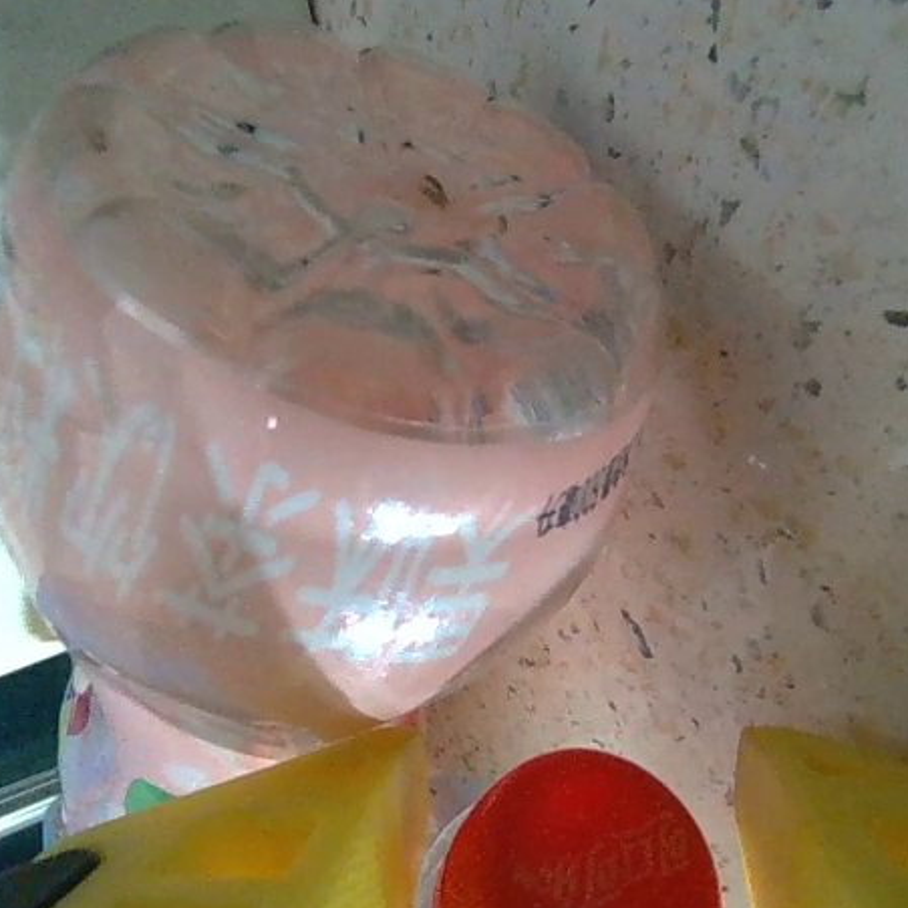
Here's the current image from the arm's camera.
From the camera's view, which side of the red cap seen at (580, 852) faces away from the pink bottle seen at (317, 319), right or left, so a sideways reach there won't hit the pink bottle seen at (317, 319)?

right

If the camera pans steadily, which direction, left or right, keeps the pink bottle seen at (317, 319) in view the longest?

left

